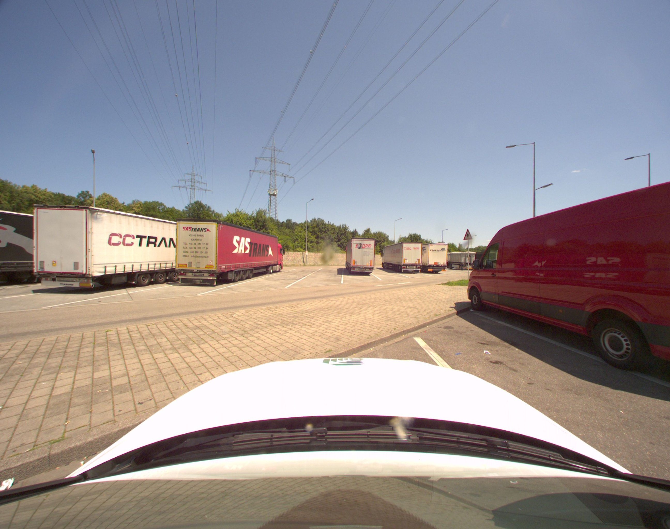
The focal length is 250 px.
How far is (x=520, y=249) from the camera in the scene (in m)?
5.82

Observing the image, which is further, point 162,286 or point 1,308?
point 162,286

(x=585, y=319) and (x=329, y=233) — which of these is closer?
(x=585, y=319)

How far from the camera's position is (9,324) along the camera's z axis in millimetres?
6302

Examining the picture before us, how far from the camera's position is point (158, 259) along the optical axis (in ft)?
51.2

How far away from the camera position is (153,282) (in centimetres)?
1570

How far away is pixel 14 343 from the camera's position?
4.28 meters

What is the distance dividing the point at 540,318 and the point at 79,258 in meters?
17.2

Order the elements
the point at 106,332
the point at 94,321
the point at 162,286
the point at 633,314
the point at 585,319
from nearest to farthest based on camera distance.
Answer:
1. the point at 633,314
2. the point at 585,319
3. the point at 106,332
4. the point at 94,321
5. the point at 162,286

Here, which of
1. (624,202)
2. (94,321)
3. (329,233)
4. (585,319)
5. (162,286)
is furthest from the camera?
(329,233)

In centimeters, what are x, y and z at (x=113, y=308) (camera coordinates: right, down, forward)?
(-774, 154, 860)

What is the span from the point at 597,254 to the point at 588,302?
30.0 inches

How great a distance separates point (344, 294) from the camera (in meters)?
12.0

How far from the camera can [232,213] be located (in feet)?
151

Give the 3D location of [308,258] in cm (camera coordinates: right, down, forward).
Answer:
(-622, -85, 4947)

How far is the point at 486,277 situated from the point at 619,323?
3804 mm

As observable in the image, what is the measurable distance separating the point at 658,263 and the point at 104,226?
1787cm

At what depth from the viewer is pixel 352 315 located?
6665 millimetres

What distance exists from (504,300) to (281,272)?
81.3ft

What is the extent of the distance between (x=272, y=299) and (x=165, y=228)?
36.0ft

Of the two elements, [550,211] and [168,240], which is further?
[168,240]

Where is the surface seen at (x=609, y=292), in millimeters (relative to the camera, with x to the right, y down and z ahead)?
(3947, 429, 3671)

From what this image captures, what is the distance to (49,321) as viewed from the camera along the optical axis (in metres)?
6.73
